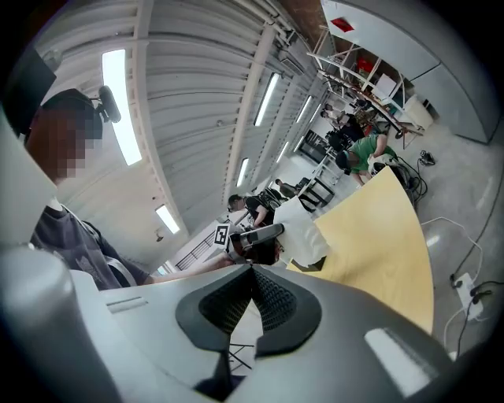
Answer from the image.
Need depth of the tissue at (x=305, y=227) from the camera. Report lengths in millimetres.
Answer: I'd say 228 millimetres.
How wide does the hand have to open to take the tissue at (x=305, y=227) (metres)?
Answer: It's about 0.075 metres across.
